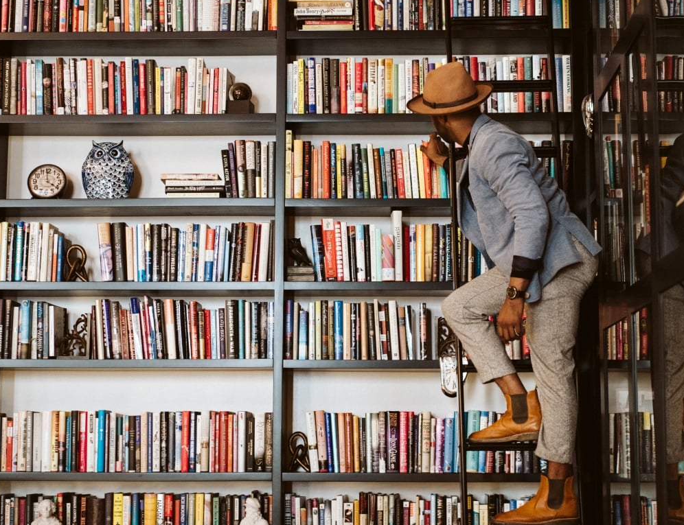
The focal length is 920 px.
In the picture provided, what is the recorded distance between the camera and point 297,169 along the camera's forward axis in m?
3.67

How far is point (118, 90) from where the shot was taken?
3.78 m

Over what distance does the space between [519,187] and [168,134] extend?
1826 mm

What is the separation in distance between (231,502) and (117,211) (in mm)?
1262

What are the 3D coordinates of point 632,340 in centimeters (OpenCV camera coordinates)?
(87, 23, 276)

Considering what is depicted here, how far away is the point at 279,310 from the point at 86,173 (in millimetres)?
993

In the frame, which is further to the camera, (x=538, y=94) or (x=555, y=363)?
(x=538, y=94)

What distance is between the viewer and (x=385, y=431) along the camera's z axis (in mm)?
3563

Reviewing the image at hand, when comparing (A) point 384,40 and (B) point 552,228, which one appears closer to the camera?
(B) point 552,228

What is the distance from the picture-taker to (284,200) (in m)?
3.60

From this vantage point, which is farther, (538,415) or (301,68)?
(301,68)

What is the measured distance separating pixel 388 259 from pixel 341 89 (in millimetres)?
720

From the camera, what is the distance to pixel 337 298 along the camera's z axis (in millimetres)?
3846

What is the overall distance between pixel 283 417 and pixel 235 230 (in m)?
0.76

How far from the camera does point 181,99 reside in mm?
3767

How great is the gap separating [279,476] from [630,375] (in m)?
1.39

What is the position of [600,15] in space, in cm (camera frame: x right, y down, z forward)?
(91, -87, 322)

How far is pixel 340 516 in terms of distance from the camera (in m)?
3.53

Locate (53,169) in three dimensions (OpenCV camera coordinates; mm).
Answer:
(-1189, -383, 3816)

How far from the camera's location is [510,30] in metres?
3.66

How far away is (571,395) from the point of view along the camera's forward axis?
274 centimetres
